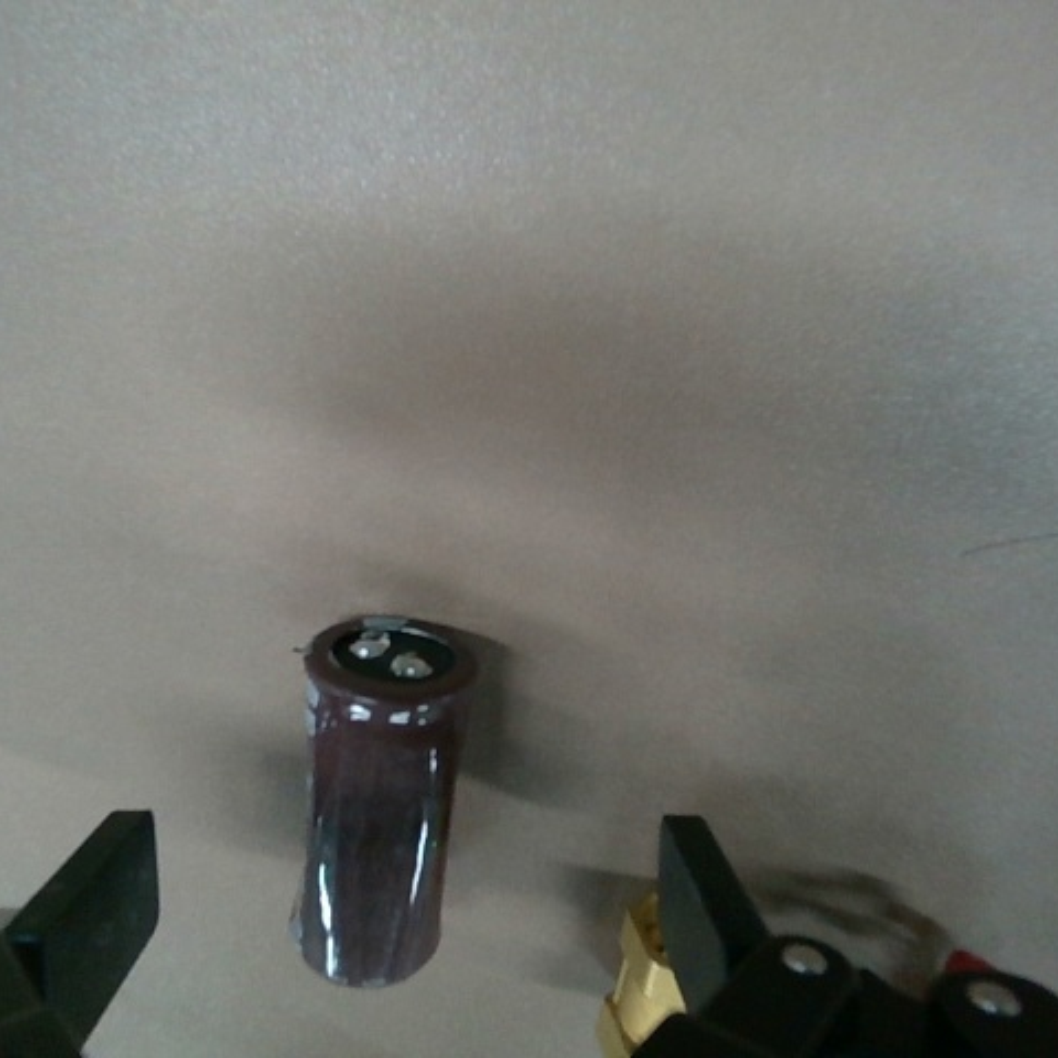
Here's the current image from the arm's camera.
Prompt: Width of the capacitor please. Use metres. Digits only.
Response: 0.025

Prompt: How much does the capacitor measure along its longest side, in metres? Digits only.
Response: 0.068

